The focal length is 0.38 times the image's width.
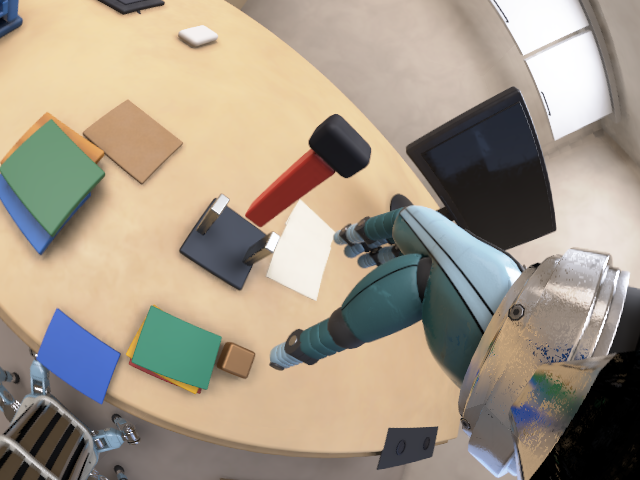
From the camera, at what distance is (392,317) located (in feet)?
0.252

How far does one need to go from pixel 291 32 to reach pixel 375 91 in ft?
3.659

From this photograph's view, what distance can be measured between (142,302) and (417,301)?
1.239 ft

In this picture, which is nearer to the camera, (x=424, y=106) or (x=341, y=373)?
(x=341, y=373)

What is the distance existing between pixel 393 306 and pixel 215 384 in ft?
1.234

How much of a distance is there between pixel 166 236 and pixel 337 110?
0.840 metres

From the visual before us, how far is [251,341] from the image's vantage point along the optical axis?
1.279 ft

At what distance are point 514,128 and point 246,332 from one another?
2.770ft

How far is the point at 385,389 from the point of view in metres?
0.567

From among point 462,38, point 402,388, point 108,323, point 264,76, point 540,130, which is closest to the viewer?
point 108,323

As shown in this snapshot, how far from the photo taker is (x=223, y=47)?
0.581 meters

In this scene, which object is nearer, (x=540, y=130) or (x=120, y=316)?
(x=120, y=316)

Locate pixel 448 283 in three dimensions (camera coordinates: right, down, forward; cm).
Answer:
(3.6, 1.2, 6.1)

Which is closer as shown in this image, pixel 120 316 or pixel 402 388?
pixel 120 316

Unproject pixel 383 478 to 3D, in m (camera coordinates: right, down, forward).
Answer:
(0.509, 1.911, 1.215)

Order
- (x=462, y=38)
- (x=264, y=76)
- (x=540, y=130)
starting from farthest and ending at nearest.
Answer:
(x=540, y=130) > (x=462, y=38) > (x=264, y=76)

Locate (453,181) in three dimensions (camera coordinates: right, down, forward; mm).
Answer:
(440, -193, 698)

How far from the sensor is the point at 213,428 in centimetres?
28.2

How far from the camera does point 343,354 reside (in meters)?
0.516

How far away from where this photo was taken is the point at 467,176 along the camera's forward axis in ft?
2.182

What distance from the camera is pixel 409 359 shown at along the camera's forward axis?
2.241 feet

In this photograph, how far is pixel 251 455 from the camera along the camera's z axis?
81.5 cm

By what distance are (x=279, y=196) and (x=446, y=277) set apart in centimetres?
22.8
